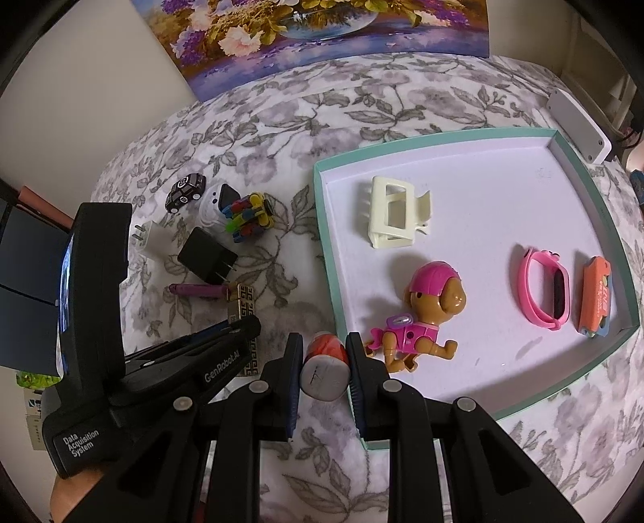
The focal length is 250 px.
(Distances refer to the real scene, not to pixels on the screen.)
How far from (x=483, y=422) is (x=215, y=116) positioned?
502 millimetres

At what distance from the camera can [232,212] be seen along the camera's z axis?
0.215 metres

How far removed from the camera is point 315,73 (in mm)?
302

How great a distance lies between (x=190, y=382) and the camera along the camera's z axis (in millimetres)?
93

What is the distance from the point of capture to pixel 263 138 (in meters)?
0.274

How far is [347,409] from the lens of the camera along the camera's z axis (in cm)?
16.8

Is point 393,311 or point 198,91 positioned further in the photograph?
point 198,91

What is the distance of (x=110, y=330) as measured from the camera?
0.222ft

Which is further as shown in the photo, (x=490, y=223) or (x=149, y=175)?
(x=149, y=175)

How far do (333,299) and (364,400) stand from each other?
0.330ft

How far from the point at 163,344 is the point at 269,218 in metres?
0.143

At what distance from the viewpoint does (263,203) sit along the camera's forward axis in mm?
214

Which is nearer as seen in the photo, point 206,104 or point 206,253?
point 206,253

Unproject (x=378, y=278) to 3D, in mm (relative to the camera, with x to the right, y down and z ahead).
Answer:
(44, 1, 188)

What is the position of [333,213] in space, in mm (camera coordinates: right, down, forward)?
(11, -56, 215)

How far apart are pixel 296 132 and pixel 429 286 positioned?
237 mm

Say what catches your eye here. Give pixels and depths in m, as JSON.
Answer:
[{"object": "clip", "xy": [396, 217], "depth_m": 0.171}, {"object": "tray", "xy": [483, 180], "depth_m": 0.181}]

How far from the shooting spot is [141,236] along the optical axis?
243 mm
